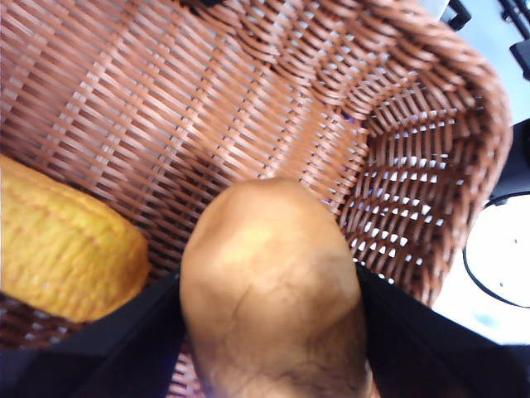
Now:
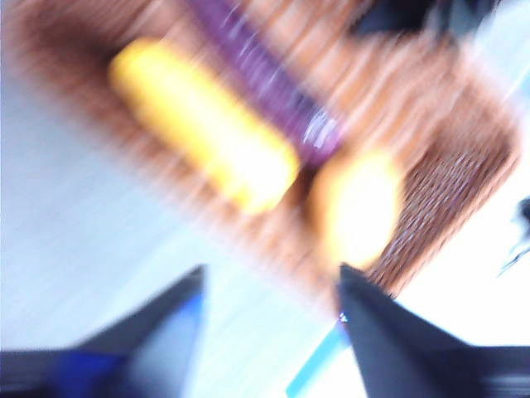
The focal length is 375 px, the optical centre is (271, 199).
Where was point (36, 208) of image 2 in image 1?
out of view
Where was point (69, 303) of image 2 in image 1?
out of view
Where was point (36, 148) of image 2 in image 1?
out of view
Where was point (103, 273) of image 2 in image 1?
out of view
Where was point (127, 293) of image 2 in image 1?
out of view
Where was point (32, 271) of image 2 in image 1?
out of view
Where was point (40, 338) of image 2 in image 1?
out of view
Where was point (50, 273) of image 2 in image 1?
out of view
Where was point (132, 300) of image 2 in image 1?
out of view
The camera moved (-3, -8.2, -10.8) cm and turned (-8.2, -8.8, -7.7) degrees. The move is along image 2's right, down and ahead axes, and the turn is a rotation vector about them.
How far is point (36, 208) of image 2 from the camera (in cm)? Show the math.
Match in image 1: out of view, so can't triangulate
Depth ≈ 30.8 cm
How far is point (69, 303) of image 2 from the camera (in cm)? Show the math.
Match in image 1: out of view, so can't triangulate
Depth ≈ 31.4 cm
